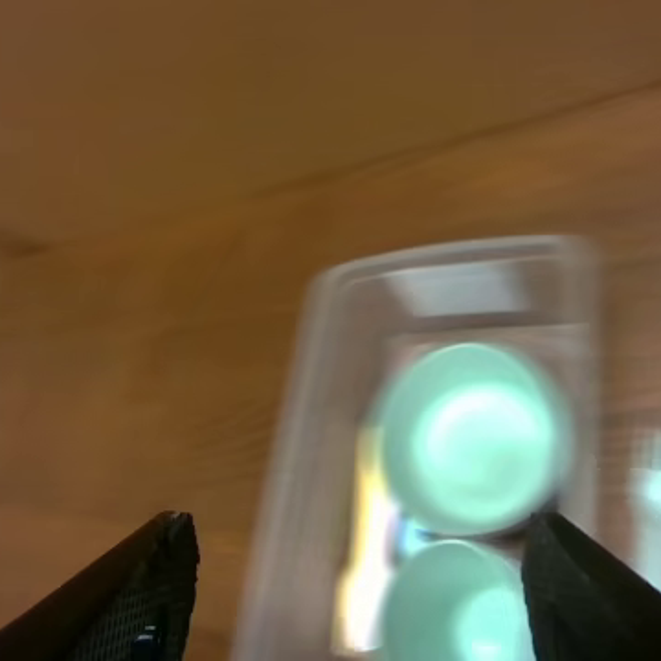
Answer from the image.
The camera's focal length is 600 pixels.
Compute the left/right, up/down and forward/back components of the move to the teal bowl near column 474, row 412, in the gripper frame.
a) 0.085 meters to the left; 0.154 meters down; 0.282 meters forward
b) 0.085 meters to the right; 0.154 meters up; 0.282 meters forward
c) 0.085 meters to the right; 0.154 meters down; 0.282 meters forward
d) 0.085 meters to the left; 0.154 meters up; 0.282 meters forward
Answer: c
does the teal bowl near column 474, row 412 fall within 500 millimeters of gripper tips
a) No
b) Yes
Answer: b
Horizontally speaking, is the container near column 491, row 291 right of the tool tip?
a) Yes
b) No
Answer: a
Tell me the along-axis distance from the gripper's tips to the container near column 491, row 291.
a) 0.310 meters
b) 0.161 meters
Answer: a
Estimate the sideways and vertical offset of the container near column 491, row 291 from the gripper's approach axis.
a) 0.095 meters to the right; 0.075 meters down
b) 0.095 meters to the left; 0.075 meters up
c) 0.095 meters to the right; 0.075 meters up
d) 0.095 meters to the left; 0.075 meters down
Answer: a
